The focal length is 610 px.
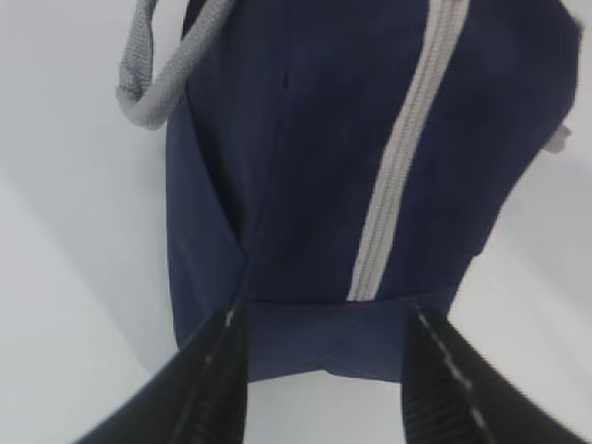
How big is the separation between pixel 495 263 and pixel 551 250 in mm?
50

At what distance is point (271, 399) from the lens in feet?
1.10

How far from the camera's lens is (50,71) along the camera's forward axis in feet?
1.41

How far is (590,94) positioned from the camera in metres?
0.56

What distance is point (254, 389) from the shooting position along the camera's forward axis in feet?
1.10

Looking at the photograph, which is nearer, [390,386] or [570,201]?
[390,386]

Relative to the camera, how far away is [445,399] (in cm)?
9.0

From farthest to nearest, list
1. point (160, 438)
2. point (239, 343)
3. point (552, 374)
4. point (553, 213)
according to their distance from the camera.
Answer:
point (553, 213), point (552, 374), point (239, 343), point (160, 438)

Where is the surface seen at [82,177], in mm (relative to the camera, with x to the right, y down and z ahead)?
(-133, -28, 388)

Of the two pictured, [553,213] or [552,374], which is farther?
[553,213]

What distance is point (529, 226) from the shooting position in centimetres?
44.7

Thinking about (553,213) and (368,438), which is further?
(553,213)

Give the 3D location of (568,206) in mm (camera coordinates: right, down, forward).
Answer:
(210, -12, 468)

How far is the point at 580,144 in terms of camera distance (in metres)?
0.51

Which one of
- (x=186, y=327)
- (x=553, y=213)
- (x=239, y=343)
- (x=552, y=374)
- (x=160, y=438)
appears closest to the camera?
(x=160, y=438)

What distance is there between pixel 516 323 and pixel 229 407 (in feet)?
1.09

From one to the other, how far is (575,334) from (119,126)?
33.1 cm

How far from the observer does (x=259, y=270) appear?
0.21 metres

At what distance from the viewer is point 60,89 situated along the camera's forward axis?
0.42 meters

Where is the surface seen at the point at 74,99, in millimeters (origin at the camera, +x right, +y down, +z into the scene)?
(-151, -84, 421)

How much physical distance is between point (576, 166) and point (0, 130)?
430 mm

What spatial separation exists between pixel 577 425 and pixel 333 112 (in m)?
0.29

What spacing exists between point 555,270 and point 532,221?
0.139 feet
